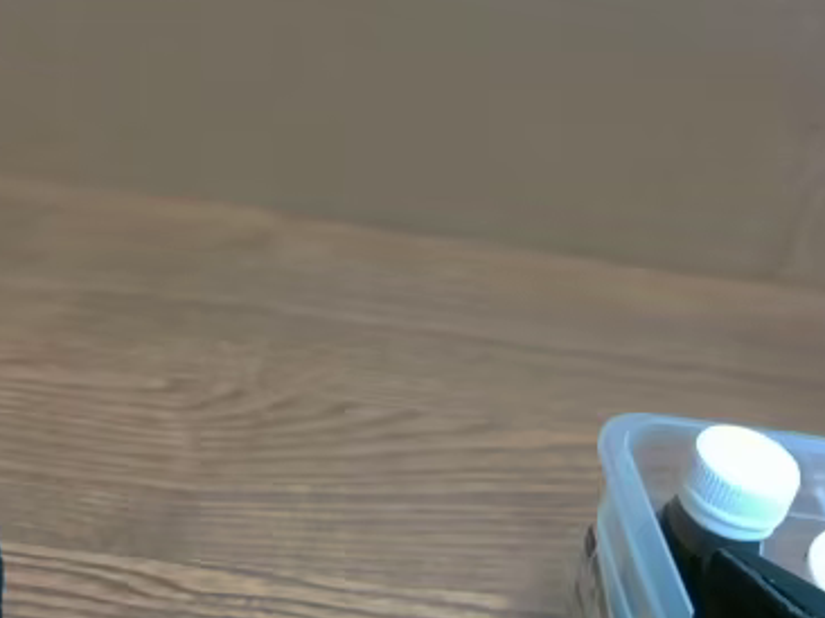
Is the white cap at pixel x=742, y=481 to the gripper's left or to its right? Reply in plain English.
The white cap at pixel x=742, y=481 is positioned to the gripper's right.
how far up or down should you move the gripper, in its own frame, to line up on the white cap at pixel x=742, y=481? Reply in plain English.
The gripper's vertical error to the white cap at pixel x=742, y=481, expressed in its own frame, is 6.1 cm down.
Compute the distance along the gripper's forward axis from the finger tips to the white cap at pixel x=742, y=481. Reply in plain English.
The approach depth from the fingertips to the white cap at pixel x=742, y=481 is about 9.5 cm.
